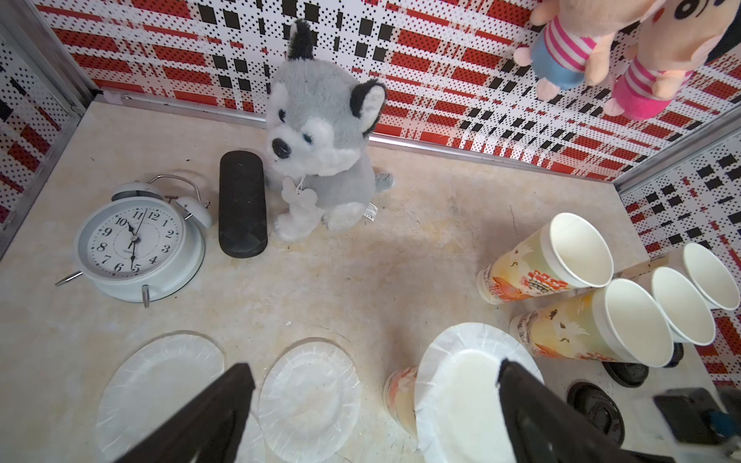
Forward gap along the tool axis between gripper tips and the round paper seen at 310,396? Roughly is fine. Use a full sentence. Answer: The round paper seen at 310,396 lies ahead of the gripper tips, along the gripper axis, by 14 centimeters.
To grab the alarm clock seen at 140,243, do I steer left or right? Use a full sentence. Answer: For alignment with the alarm clock seen at 140,243, the direction of travel is left.
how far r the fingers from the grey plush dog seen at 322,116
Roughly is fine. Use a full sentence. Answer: The grey plush dog seen at 322,116 sits 22 centimeters from the gripper's fingertips.
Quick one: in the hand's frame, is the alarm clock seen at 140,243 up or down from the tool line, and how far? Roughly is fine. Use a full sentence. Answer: The gripper's vertical error to the alarm clock seen at 140,243, expressed in its own frame, is 6 centimeters down.
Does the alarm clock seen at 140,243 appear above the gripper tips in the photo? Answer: Yep.
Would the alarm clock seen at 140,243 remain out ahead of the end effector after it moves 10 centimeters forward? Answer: Yep
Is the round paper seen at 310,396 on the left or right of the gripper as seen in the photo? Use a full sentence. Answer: Horizontally, the round paper seen at 310,396 is offset from the gripper to the left.
